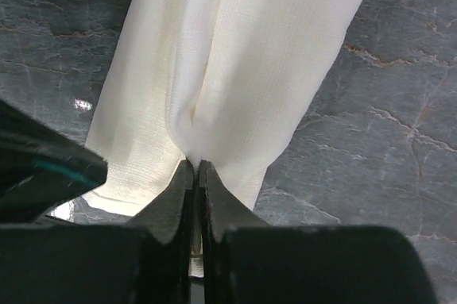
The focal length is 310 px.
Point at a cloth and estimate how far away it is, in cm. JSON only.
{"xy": [238, 17], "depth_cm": 14.2}
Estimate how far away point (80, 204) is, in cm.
20.2
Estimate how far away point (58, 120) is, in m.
0.178
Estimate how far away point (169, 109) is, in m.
0.154
